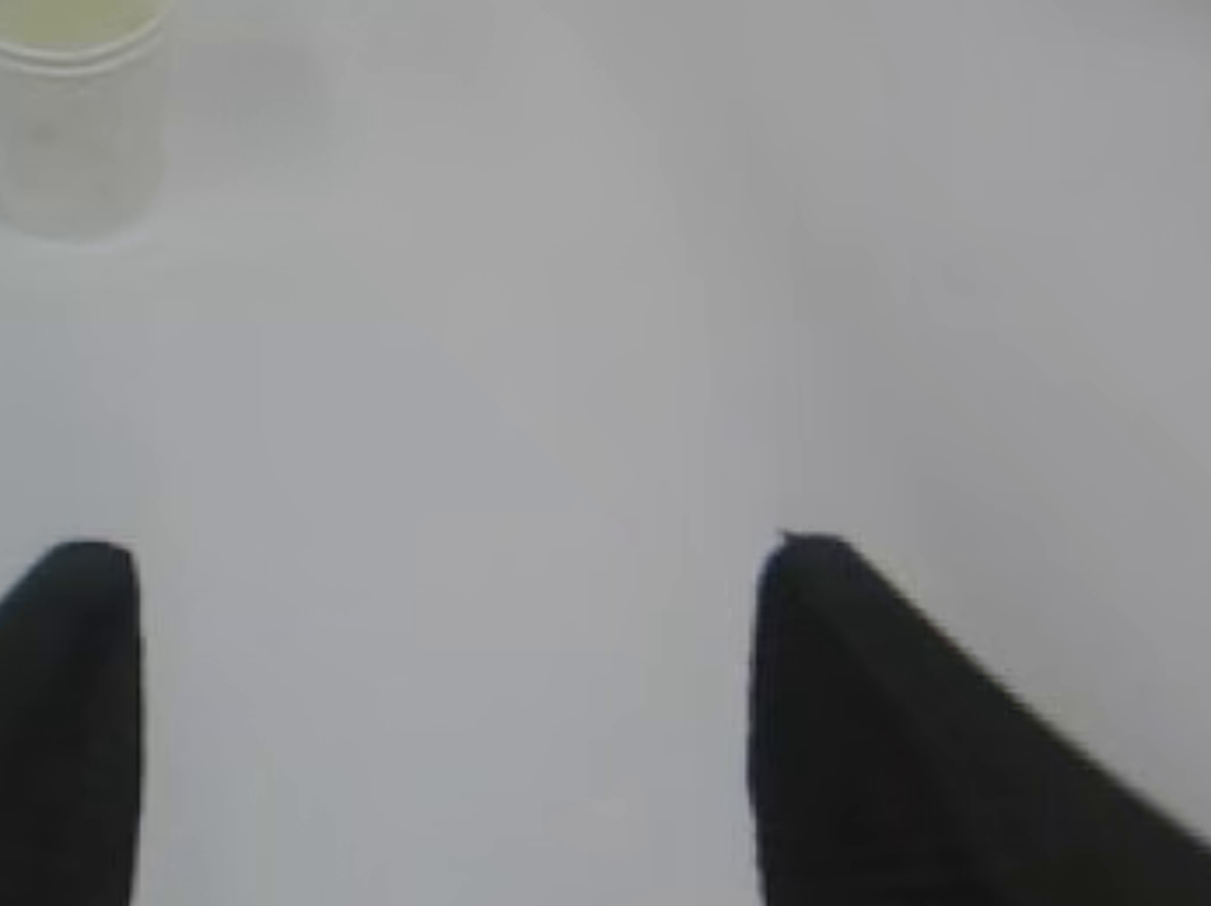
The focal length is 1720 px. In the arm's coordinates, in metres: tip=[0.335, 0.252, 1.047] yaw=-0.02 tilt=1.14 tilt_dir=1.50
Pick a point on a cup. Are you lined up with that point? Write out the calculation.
Cup: at (57, 64)
Where the gripper would land if lowered straight down: below the picture
Gap right in the picture ≈ -0.080 m
Gap up in the picture ≈ 0.293 m
Picture right, in the arm's axes = (cos(yaw), sin(yaw)) = (cos(-0.02), sin(-0.02)) = (1.000, -0.020)
Picture up, in the arm's axes = (-sin(yaw), cos(yaw)) = (0.020, 1.000)
Move = gap right · picture right + gap up · picture up = -0.080 · (1.000, -0.020) + 0.293 · (0.020, 1.000) = (-0.074, 0.295) m
New position = tip + move = (0.335, 0.252) + (-0.074, 0.295) = (0.261, 0.547) m
Distance to move = √((-0.074)² + 0.295²) = 0.304 m
Lined up (within 0.02 m)? 0.304 ≥ 0.02, so no
